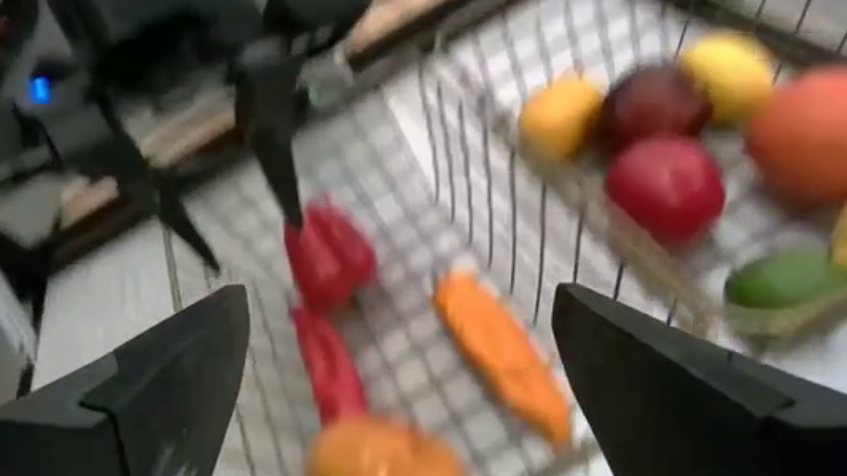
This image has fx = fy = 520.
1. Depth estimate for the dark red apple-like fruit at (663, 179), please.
~31.3 cm
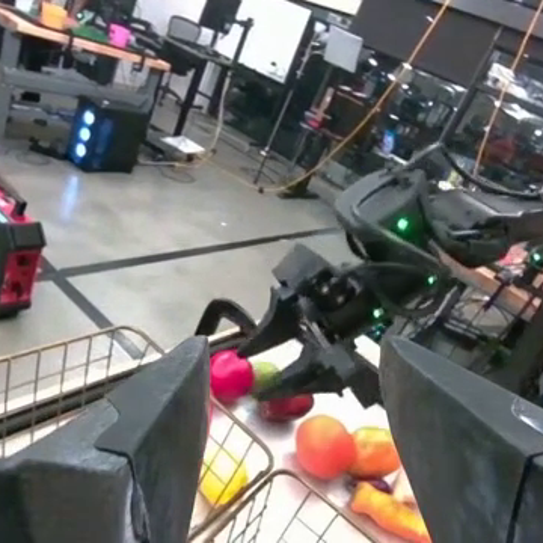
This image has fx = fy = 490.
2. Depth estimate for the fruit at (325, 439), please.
~60.4 cm
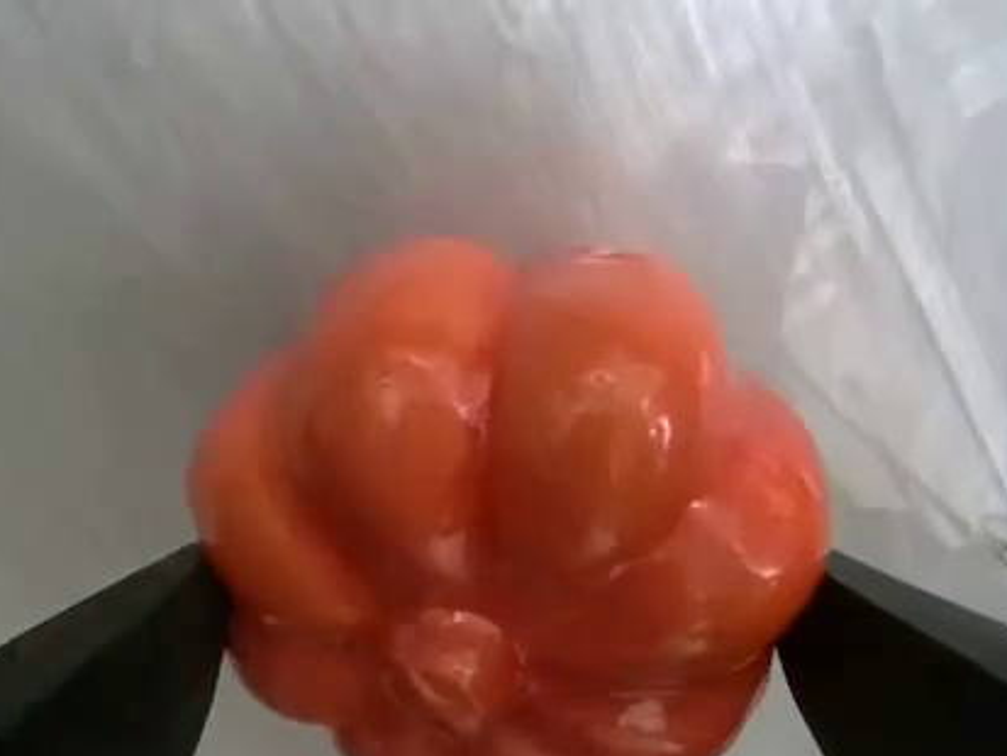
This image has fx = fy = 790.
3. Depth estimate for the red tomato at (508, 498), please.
~8.2 cm
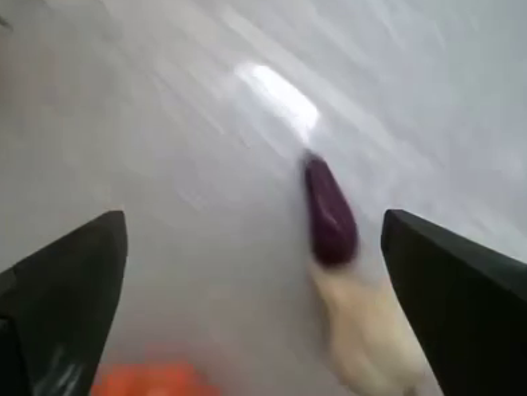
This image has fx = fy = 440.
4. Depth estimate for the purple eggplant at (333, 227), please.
~21.9 cm
